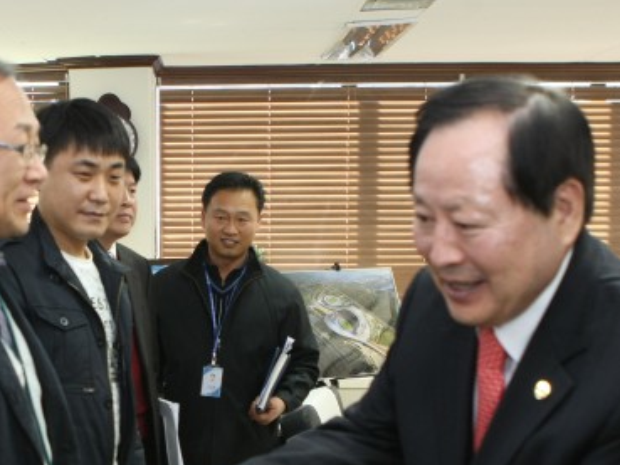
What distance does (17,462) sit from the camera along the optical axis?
5.91 feet

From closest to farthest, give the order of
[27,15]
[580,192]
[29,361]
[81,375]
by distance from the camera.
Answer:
[580,192]
[29,361]
[81,375]
[27,15]

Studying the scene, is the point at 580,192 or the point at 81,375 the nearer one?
the point at 580,192

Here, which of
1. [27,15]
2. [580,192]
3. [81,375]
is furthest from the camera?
[27,15]

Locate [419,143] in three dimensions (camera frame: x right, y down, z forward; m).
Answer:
(0.14, -0.12, 1.50)

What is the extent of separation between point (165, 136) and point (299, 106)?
88 centimetres

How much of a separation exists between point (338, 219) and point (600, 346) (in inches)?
212

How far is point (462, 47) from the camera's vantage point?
20.8 feet

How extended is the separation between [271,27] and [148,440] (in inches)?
106

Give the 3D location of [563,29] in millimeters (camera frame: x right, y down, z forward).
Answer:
(1261, -1021, 5834)

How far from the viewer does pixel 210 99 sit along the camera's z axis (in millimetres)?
6756

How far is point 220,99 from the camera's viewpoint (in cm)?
676

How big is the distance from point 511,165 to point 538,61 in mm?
5744

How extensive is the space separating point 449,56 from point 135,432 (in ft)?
14.5

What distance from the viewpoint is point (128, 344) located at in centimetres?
288

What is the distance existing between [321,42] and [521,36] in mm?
1056

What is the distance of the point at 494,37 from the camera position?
19.9 ft

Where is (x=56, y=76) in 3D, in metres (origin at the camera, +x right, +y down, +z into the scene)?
(-1.56, -0.96, 6.37)

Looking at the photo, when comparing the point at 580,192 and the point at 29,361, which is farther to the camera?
the point at 29,361

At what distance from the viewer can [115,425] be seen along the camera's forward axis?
2544 millimetres

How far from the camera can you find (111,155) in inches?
110

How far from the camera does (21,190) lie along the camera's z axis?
1971 mm
